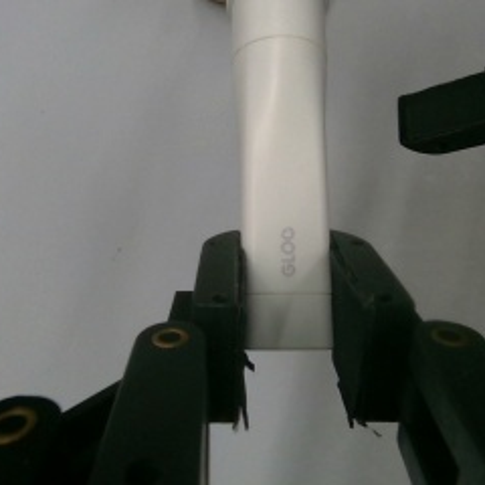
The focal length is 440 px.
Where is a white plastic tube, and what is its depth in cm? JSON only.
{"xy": [279, 25], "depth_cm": 8.9}
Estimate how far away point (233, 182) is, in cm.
25.2
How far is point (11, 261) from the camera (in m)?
0.263
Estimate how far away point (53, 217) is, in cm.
26.5
